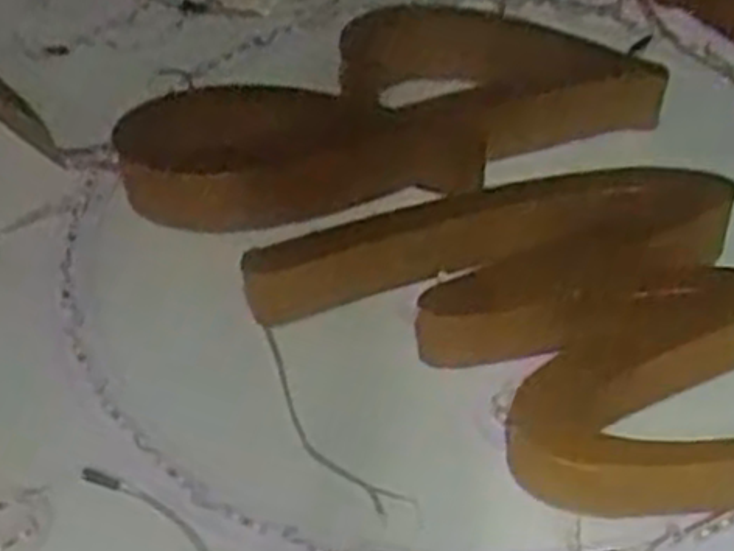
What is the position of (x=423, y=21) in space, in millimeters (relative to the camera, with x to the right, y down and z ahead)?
(39, -175, 784)

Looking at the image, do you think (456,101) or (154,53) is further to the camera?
(154,53)

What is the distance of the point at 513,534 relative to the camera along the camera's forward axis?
0.537 m

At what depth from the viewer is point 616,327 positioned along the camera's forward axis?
0.576 m

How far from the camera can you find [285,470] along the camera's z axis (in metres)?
0.567

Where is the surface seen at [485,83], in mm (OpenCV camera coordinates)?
(79, -126, 743)

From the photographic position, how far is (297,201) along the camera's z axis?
67.5 cm

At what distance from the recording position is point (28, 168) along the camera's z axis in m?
0.750

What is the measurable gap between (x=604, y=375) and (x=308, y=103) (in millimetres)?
265

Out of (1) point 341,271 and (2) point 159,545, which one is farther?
(1) point 341,271

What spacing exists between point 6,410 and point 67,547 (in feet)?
0.318

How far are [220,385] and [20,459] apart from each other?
10.9 cm

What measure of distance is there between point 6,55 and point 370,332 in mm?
398

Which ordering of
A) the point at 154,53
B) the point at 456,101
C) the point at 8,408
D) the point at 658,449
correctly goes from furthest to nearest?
the point at 154,53
the point at 456,101
the point at 8,408
the point at 658,449

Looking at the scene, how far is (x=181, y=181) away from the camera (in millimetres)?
692

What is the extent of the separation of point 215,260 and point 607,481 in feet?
0.872

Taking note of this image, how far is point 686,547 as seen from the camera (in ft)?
1.748

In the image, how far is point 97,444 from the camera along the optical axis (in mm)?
579

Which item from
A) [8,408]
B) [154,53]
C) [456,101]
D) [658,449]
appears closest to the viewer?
[658,449]

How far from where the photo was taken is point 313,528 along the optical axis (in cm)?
54.5

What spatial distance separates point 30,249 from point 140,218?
0.069 meters

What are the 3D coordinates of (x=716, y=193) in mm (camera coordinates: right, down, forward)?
(201, -47, 641)
